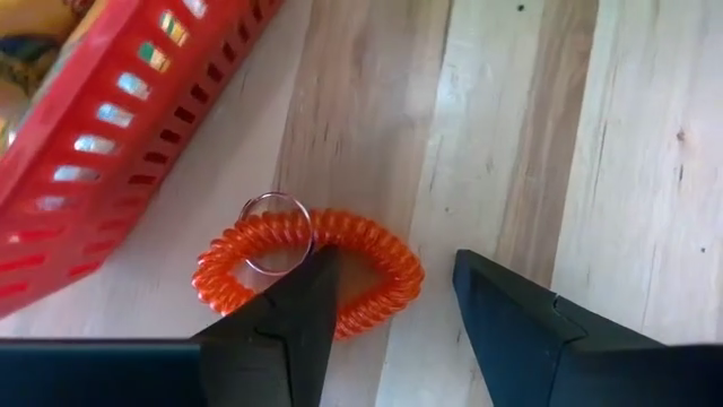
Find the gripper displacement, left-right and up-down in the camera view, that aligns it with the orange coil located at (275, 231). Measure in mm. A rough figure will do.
Left 32 mm / up 19 mm
